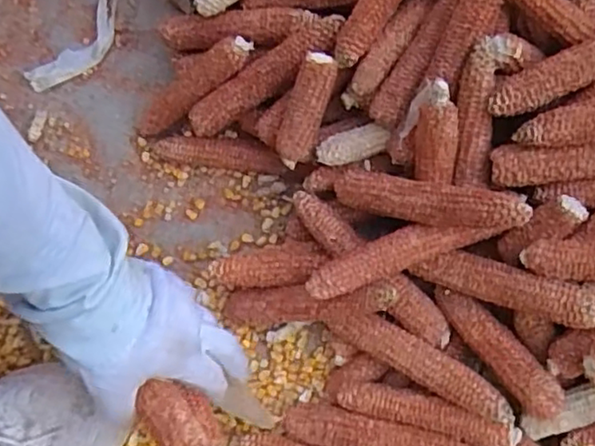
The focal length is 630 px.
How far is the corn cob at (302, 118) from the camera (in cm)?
53.9
